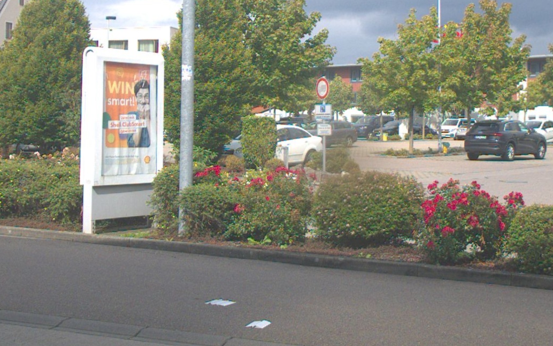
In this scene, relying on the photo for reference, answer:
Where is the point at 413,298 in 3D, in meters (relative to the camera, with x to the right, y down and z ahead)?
(1.26, 1.09, 8.08)

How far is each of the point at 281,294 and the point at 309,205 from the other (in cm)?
307

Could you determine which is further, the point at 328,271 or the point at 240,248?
the point at 240,248

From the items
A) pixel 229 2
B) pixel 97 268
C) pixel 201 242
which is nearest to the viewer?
pixel 97 268

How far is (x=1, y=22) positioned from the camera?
75979 millimetres

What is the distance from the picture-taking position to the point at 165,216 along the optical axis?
12926 millimetres

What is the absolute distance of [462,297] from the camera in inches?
321

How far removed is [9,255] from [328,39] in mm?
23009

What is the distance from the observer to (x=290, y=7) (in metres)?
31.4

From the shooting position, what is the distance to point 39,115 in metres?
31.5

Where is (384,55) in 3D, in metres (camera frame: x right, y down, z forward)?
(5.08, -5.25, 40.53)

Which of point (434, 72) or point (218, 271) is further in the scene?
point (434, 72)

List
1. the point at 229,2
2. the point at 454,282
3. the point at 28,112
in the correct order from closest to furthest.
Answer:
the point at 454,282
the point at 229,2
the point at 28,112

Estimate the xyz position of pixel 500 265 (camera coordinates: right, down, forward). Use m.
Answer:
(2.40, 0.94, 9.43)

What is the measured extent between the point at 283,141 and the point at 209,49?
4.75 meters

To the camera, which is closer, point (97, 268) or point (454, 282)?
point (454, 282)

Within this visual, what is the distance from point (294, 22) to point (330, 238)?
21240mm

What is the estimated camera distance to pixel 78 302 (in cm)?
778

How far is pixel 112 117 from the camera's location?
514 inches

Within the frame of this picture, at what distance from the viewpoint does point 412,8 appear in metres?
38.5

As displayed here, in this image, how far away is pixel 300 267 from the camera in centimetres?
1003

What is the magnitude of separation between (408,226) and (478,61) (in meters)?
34.7

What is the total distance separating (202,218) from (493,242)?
396cm
